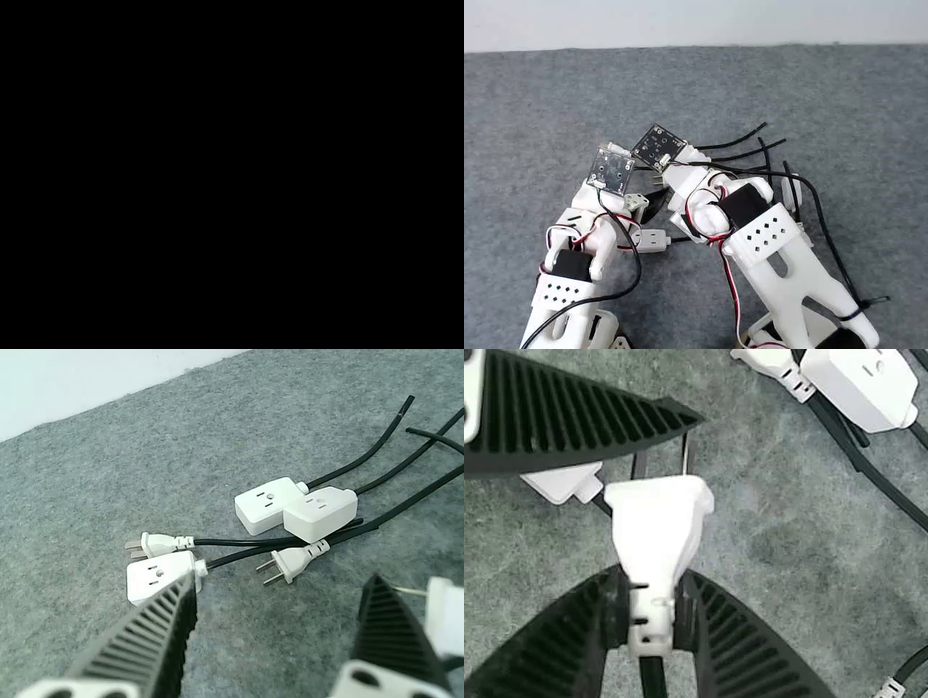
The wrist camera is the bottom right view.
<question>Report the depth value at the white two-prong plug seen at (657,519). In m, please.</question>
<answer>The white two-prong plug seen at (657,519) sits about 0.115m away.</answer>
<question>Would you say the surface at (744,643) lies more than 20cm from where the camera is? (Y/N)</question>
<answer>N</answer>
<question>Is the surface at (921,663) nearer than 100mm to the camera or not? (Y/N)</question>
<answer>N</answer>
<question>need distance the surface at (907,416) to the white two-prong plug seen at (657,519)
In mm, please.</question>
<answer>Approximately 152mm.</answer>
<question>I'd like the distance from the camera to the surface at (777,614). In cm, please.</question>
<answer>I'd say 23.9cm.</answer>
